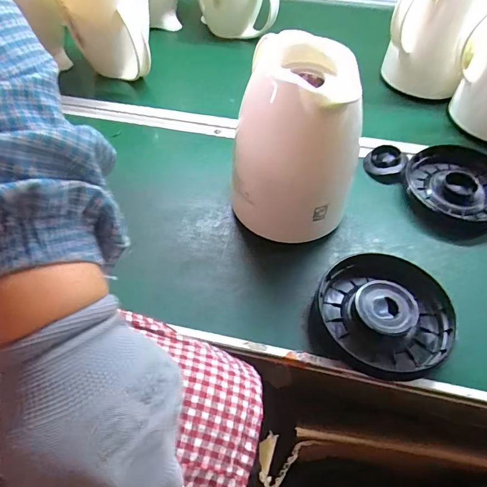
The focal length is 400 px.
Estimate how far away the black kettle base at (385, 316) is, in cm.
42.8
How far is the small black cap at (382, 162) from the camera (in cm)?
57.6
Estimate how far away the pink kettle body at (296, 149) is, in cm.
46.1
